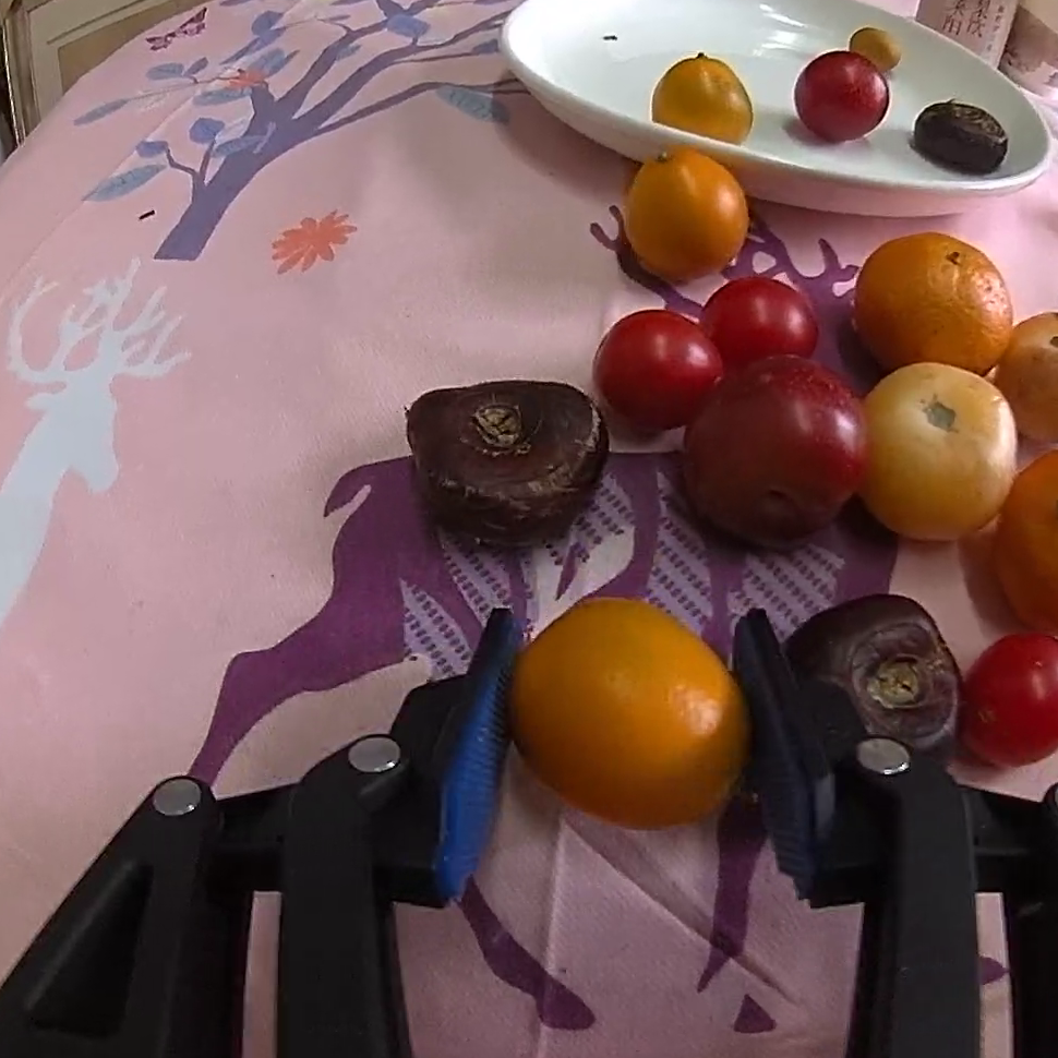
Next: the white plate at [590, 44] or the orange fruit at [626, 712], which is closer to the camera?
orange fruit
